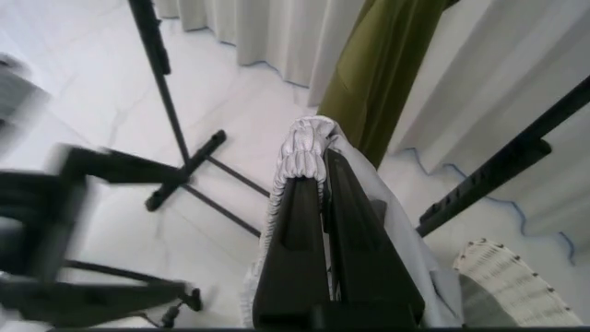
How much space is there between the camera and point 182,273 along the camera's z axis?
3.039ft

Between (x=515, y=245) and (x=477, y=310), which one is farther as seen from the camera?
(x=515, y=245)

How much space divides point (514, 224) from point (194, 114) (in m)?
1.391

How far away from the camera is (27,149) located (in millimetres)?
1093

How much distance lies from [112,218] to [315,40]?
1.011 metres

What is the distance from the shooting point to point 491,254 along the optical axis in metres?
0.640

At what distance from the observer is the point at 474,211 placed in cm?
118.8

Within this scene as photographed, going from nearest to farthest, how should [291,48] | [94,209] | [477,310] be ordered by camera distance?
[477,310], [94,209], [291,48]

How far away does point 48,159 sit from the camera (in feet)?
3.549

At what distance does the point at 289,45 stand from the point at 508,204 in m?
1.135

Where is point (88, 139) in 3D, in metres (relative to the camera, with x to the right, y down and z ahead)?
(-0.794, -0.102, 1.148)

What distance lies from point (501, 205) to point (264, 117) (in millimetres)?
1056

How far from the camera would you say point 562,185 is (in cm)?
100.0

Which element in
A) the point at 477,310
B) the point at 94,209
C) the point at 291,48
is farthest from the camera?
the point at 291,48

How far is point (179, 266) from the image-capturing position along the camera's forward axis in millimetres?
936

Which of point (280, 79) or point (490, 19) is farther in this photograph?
point (280, 79)

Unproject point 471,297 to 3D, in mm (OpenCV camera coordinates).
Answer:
(449, 329, 736)

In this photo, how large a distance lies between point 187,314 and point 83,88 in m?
1.063

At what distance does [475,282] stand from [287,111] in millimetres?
947

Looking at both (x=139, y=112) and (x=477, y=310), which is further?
(x=139, y=112)

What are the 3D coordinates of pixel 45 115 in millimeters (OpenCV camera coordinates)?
(-997, -203, 1188)

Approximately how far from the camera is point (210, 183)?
110.4cm

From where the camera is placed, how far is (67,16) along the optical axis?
150.2 centimetres
